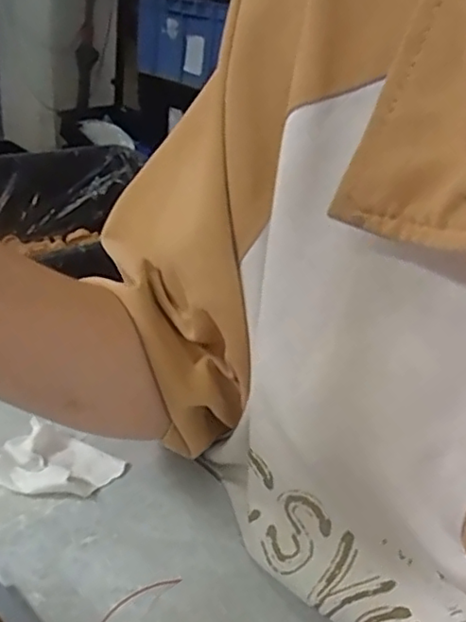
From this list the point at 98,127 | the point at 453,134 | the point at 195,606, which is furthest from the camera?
the point at 98,127

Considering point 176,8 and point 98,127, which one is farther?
point 98,127

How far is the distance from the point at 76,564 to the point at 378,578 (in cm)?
14.4

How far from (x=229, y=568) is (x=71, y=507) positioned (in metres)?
0.092

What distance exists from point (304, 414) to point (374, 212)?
0.085 m

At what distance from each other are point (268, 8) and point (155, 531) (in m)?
0.243

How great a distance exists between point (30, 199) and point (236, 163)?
3.168 ft

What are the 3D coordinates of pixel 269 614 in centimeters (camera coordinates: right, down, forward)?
(1.7, 14.3, 27.5)

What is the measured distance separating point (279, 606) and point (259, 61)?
0.237 meters

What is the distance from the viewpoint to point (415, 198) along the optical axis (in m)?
0.184

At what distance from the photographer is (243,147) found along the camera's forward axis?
24.3 centimetres

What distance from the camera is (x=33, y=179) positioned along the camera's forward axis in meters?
1.115

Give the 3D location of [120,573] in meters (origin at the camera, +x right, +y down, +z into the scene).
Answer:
(-0.055, 0.128, 0.284)

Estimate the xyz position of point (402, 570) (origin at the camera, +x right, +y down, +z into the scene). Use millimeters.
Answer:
(65, 101, 231)

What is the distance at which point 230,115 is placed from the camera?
242 millimetres

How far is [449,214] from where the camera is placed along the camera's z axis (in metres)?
0.170

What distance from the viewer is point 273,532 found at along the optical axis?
283mm

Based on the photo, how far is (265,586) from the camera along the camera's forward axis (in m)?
0.288

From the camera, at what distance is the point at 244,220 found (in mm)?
253

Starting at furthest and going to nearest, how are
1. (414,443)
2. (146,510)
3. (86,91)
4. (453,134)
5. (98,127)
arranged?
1. (86,91)
2. (98,127)
3. (146,510)
4. (414,443)
5. (453,134)

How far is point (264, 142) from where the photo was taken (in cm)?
23.8

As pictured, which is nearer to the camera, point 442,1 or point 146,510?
point 442,1

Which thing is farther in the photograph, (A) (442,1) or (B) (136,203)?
(B) (136,203)
